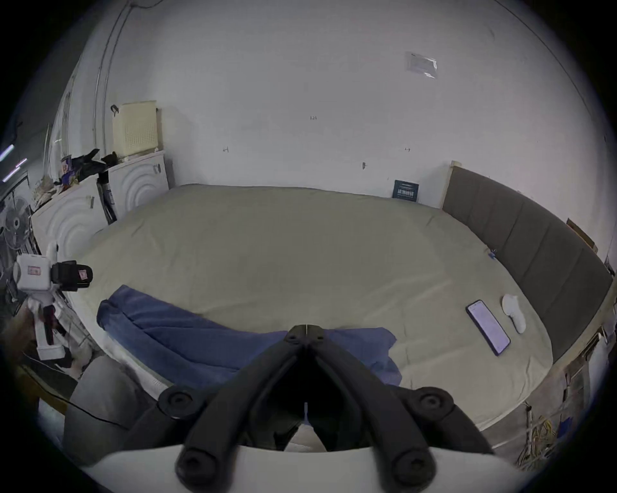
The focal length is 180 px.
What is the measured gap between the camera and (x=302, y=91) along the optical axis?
862 mm

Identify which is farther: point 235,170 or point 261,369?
point 235,170

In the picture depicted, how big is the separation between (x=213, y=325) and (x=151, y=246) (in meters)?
0.480

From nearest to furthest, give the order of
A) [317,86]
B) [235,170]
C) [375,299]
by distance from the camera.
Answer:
[375,299], [317,86], [235,170]

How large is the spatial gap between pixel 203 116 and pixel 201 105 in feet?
0.346

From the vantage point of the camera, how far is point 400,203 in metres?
0.981

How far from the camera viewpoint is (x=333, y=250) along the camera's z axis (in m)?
0.536

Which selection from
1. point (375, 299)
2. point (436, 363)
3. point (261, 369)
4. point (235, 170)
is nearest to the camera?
point (261, 369)

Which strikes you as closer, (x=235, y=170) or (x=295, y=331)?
(x=295, y=331)

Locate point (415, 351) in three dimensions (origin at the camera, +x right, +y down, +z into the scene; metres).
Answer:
(0.202, 0.197, 0.269)

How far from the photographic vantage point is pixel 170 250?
491mm

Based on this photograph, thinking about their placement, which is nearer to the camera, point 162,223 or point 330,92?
point 162,223

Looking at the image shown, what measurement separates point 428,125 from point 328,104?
64.6 cm

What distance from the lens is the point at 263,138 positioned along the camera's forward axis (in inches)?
41.94

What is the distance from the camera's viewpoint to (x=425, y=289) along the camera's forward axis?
398 millimetres

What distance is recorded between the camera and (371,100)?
2.700 ft

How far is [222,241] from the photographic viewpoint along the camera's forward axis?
1.799 feet

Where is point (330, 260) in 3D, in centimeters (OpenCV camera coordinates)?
(6.0, 3.6, 49.4)

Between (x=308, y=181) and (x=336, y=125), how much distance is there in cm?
41.1

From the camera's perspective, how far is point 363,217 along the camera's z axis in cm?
76.3

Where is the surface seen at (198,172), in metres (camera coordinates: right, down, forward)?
(-0.910, -0.617, 1.258)

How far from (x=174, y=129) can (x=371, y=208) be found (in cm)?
169.1

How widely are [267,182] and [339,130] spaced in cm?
60.9
